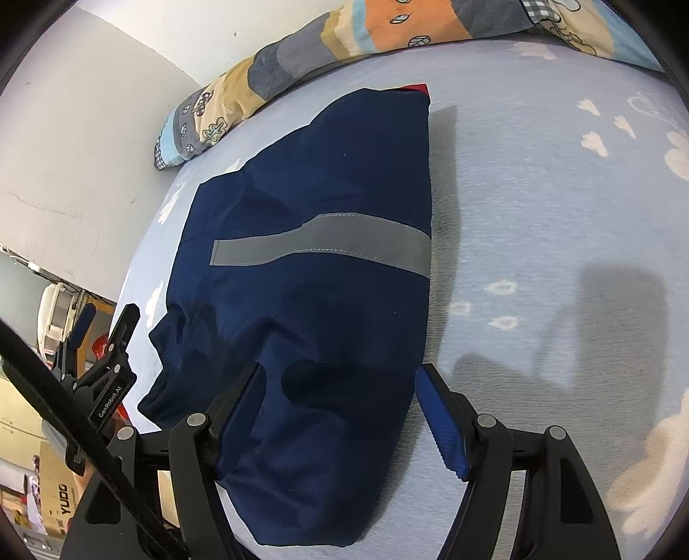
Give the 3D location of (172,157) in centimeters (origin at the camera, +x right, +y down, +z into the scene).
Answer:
(-59.0, -48.5, 69.1)

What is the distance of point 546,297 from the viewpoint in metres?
0.12

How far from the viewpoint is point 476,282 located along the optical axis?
14.6cm

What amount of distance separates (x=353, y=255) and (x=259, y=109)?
0.64 meters

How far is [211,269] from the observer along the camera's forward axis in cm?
21.8

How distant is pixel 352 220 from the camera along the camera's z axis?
139mm

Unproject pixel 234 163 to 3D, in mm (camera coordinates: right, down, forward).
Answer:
(-207, -261, 441)

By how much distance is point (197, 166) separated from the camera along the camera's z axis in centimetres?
65.3

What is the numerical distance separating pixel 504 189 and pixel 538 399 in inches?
5.50

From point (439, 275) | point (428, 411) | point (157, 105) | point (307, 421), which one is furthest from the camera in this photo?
point (157, 105)

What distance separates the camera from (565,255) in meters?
0.12

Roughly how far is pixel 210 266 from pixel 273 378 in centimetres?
13.9

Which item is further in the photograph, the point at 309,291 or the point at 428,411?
the point at 309,291

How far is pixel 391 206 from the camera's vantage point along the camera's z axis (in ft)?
0.46

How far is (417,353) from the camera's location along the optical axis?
0.14 meters

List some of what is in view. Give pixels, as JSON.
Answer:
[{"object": "cardboard box", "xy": [60, 496]}]

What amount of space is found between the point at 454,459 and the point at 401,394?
0.07 metres

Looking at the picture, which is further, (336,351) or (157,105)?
(157,105)
